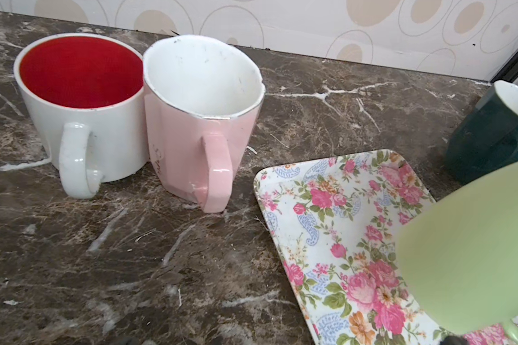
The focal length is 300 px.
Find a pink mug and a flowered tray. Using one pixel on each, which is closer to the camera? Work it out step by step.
Pink mug: pixel (202, 79), depth ≈ 24.7 cm
Flowered tray: pixel (337, 204), depth ≈ 32.4 cm
Compare the depths: 24.7 < 32.4
Closer: pink mug
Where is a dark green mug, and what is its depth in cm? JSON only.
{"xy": [511, 122], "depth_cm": 34.2}
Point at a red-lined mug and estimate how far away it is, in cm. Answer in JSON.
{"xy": [76, 73], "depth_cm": 24.9}
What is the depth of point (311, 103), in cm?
42.4
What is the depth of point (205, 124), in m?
0.189
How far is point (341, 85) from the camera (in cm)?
47.7
